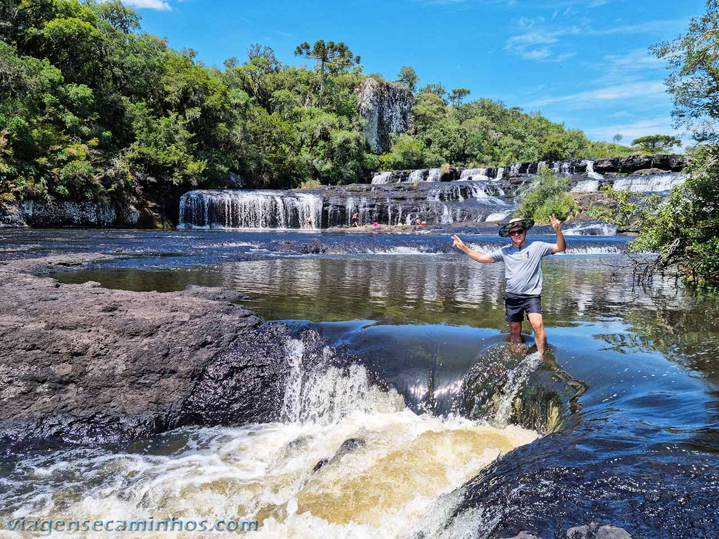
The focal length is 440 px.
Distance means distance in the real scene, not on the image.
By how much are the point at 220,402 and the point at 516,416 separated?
3.27 meters

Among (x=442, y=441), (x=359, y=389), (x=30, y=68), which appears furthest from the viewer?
(x=30, y=68)

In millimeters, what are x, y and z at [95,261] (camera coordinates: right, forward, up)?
(-7792, 13062, 224)

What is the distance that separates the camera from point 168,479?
3807 mm

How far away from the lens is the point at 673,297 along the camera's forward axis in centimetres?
960

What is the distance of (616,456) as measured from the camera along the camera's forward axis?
9.20 ft

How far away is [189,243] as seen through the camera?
19734 millimetres

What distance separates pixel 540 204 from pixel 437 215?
7.20 metres

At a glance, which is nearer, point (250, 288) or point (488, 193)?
point (250, 288)

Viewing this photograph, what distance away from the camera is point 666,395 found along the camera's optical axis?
4.03m

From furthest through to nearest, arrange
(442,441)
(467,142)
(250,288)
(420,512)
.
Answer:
1. (467,142)
2. (250,288)
3. (442,441)
4. (420,512)

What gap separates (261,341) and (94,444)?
6.80 feet

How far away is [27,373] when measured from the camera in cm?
458

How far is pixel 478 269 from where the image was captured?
15.3m

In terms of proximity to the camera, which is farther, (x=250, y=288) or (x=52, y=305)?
(x=250, y=288)

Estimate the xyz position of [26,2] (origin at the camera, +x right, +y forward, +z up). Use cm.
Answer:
(-2150, 2858, 1723)

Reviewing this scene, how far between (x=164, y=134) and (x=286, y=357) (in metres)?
34.0

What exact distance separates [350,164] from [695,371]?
160 ft

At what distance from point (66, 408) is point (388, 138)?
63.3 meters

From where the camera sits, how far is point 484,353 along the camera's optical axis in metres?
5.53

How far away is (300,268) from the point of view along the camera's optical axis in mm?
14078

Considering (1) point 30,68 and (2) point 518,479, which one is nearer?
(2) point 518,479

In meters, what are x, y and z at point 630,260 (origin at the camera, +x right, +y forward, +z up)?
(10.57, 17.28, 0.36)
